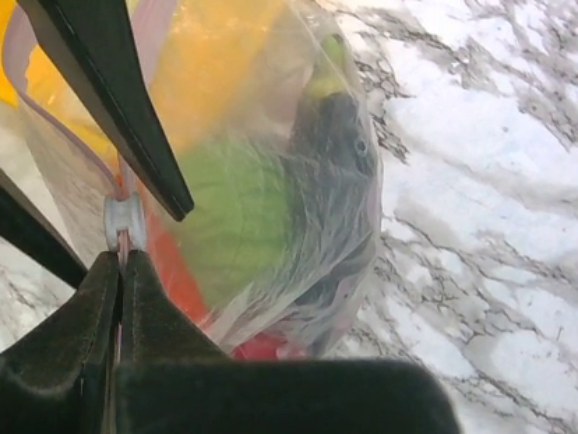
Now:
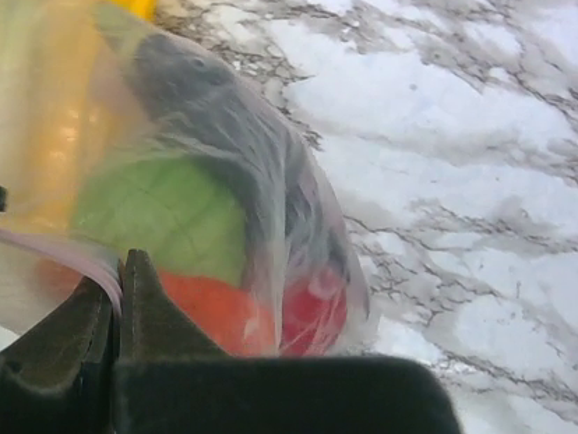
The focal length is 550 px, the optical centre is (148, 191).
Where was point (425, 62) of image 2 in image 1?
[521, 110]
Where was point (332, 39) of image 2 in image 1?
[441, 69]
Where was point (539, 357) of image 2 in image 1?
[564, 398]
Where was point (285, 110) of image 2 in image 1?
[381, 121]
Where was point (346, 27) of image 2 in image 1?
[456, 61]
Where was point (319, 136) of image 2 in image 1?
[407, 150]
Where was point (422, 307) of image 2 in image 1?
[465, 326]
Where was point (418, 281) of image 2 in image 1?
[467, 301]
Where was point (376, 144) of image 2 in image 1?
[458, 171]
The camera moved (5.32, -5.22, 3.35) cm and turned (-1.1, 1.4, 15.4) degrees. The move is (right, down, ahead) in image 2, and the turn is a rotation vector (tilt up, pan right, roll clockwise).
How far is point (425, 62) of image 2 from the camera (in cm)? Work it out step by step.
Match in image 1: (521, 110)
Lens distortion: small
With the camera's turn undone = (521, 110) rotated by (1.1, -1.4, -15.4) degrees = (468, 7)
Shift in y = 7 - 62 = -55 px
Pixels from centre = 7 - 191 = -184 px
Depth = (focal length * move down - pixels from centre * move ahead) / shift = (550 * (-5.22) - (-184) * 3.35) / (-55) = (-2871 - (-616.4)) / (-55) = -2254.6 / (-55) = 41.0 cm
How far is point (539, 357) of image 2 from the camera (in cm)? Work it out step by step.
Match in image 1: (564, 398)
Lens distortion: too large to triangulate
Estimated depth ≈ 35.3 cm
